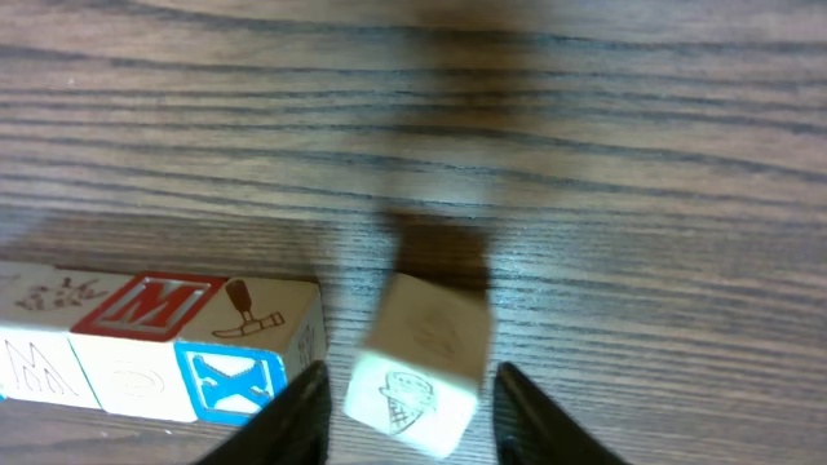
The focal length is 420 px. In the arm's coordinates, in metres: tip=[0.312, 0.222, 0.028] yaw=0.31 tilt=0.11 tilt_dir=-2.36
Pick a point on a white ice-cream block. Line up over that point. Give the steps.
White ice-cream block: pixel (418, 376)
Spot straight below the gripper: (409, 382)
Offset right in the image ≈ 0.002 m
Offset up in the image ≈ 0.003 m
Image right, in the arm's axes = (cos(yaw), sin(yaw)) = (cos(0.31), sin(0.31)) = (0.952, 0.305)
Image up, in the arm's axes = (-sin(yaw), cos(yaw)) = (-0.305, 0.952)
Move = offset right · image right + offset up · image up = 0.002 · (0.952, 0.305) + 0.003 · (-0.305, 0.952) = (0.001, 0.003) m
Target = tip + move = (0.312, 0.222) + (0.001, 0.003) = (0.313, 0.225) m
Distance to move = √(0.001² + 0.003²) = 0.003 m
Lined up to begin with (within 0.02 m)? 0.003 < 0.02, so yes
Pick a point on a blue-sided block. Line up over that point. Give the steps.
Blue-sided block: pixel (234, 375)
Spot straight below the gripper: (409, 382)
Offset right in the image ≈ -0.047 m
Offset up in the image ≈ -0.008 m
Image right, in the arm's axes = (cos(yaw), sin(yaw)) = (cos(0.31), sin(0.31)) = (0.952, 0.305)
Image up, in the arm's axes = (-sin(yaw), cos(yaw)) = (-0.305, 0.952)
Move = offset right · image right + offset up · image up = -0.047 · (0.952, 0.305) + (-0.008) · (-0.305, 0.952) = (-0.042, -0.022) m
Target = tip + move = (0.312, 0.222) + (-0.042, -0.022) = (0.270, 0.200) m
Distance to move = √((-0.042)² + (-0.022)²) = 0.047 m
Lined up to begin with (within 0.02 m)? 0.047 ≥ 0.02, so no
